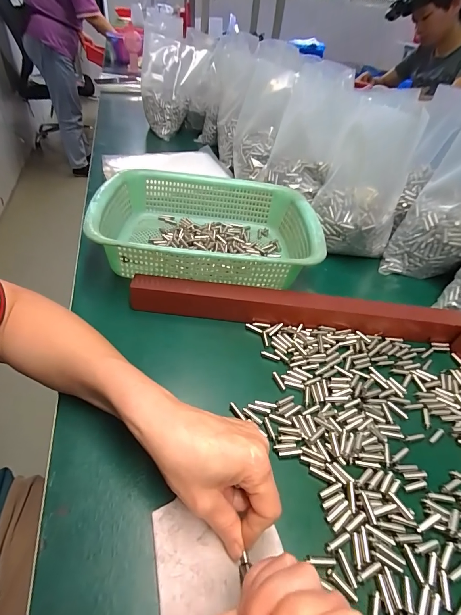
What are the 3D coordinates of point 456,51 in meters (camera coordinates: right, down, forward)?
(0.819, -0.935, 1.153)

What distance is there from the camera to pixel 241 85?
69.8cm

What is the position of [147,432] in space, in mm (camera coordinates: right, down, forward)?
(-57, 84, 219)

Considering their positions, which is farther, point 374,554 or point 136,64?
point 136,64

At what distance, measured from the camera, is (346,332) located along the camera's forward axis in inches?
15.35

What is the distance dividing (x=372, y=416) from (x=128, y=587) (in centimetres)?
24.1

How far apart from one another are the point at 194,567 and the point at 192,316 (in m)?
0.234

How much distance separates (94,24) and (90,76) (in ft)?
1.968

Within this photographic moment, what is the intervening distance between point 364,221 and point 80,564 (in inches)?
19.28

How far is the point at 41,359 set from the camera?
26.3 cm

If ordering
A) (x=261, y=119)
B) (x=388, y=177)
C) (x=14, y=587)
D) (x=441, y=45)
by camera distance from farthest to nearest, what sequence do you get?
(x=441, y=45) → (x=261, y=119) → (x=388, y=177) → (x=14, y=587)

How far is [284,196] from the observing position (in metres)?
0.518

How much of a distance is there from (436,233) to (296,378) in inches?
11.86

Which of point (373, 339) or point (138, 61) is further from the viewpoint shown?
point (138, 61)

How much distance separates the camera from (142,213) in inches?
20.17

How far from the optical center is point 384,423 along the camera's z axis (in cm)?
31.7

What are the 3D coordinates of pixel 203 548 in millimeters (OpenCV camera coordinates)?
(-20, 168, 231)

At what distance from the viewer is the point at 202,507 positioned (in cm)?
21.2

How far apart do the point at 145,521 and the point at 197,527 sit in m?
0.039

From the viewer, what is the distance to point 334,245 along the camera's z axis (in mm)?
499

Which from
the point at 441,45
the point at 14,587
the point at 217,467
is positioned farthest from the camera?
the point at 441,45

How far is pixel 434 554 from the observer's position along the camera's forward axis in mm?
248
